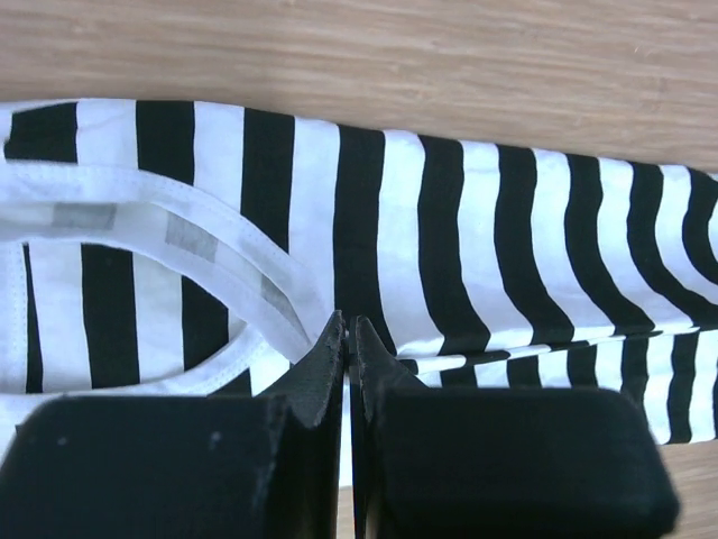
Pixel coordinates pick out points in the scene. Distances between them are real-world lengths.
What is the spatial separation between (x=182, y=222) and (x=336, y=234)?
65 millimetres

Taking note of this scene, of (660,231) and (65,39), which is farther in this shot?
(660,231)

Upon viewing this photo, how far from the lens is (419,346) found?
0.674 ft

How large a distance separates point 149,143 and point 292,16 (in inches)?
3.11

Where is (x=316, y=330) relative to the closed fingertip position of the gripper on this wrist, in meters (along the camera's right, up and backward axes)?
(-0.016, -0.008, -0.051)

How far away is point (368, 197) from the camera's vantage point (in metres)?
0.200

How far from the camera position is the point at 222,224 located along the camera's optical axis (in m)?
0.185

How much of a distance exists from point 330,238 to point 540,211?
109 millimetres

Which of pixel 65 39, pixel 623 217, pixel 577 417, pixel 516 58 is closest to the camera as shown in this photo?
pixel 577 417

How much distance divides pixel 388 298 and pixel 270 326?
0.055 meters

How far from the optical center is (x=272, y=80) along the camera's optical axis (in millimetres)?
186

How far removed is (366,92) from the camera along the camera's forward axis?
0.196 meters

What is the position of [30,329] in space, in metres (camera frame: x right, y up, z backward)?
(-0.138, -0.024, -0.182)

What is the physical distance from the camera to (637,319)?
23.0 cm

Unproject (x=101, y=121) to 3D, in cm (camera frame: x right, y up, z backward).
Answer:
(-10.0, 5.8, -16.9)

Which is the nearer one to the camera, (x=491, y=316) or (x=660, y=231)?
(x=491, y=316)

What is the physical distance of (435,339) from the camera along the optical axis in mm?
207

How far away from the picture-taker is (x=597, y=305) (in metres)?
0.230

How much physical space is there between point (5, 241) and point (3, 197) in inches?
0.72

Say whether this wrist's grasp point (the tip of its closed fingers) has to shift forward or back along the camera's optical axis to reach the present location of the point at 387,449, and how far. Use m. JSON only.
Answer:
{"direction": "back", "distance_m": 0.108}

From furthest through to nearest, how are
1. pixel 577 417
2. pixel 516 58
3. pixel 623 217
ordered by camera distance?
1. pixel 623 217
2. pixel 516 58
3. pixel 577 417

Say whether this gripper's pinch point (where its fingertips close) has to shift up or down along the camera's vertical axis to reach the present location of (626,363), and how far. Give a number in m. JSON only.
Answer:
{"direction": "down", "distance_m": 0.034}

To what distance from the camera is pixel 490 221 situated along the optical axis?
0.217 metres

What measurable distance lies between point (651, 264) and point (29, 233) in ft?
0.985

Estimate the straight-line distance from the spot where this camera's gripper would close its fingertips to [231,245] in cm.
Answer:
7.0

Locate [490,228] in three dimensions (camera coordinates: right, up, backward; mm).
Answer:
(65, 22, -218)
